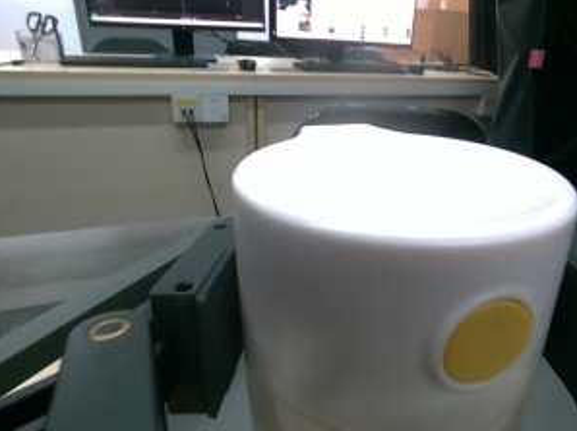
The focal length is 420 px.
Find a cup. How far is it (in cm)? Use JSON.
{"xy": [388, 273], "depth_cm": 5.7}
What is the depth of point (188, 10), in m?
1.524
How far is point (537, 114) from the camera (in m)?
1.427
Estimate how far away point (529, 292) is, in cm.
6.3
